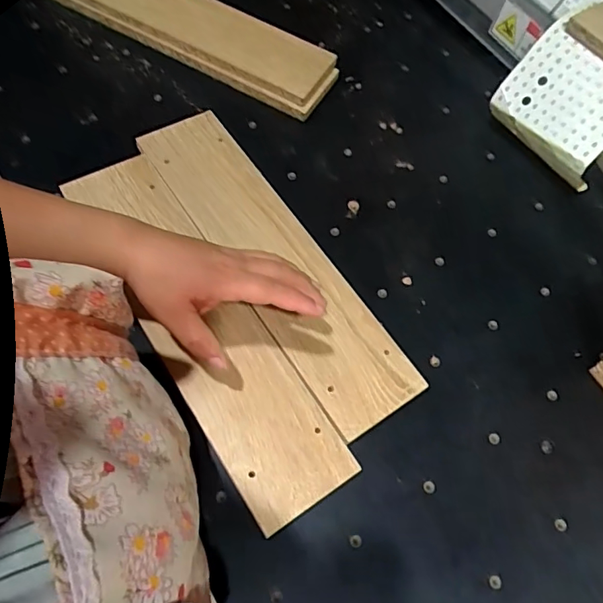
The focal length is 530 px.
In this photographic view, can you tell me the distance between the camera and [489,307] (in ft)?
1.721

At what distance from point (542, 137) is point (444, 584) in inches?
18.50

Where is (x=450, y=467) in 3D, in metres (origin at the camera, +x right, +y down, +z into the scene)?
(0.127, 0.142, 0.448)

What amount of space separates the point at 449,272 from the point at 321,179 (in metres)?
0.176

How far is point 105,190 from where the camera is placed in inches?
20.75

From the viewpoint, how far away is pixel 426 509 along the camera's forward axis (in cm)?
42.8

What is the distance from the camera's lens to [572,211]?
595mm

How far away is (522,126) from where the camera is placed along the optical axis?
0.610 meters

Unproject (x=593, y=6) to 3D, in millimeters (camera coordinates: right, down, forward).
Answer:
(339, -342, 611)

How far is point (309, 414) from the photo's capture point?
0.438 meters

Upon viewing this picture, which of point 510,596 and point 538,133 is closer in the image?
point 510,596

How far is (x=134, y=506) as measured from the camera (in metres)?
0.270

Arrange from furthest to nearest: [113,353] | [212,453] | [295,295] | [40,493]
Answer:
[212,453] > [295,295] > [113,353] > [40,493]

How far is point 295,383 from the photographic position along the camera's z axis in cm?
45.1

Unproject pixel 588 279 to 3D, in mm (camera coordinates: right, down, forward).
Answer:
(304, -23, 557)

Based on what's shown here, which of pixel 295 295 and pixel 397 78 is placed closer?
pixel 295 295

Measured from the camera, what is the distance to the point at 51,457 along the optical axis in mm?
250

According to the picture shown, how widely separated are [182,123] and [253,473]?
38.1 centimetres

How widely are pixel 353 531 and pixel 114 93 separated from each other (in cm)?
52.9

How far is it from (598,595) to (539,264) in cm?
30.7

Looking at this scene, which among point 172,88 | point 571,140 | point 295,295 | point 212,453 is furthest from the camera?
point 172,88

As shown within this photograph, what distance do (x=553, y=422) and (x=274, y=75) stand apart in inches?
18.72

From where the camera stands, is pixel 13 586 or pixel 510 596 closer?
pixel 13 586
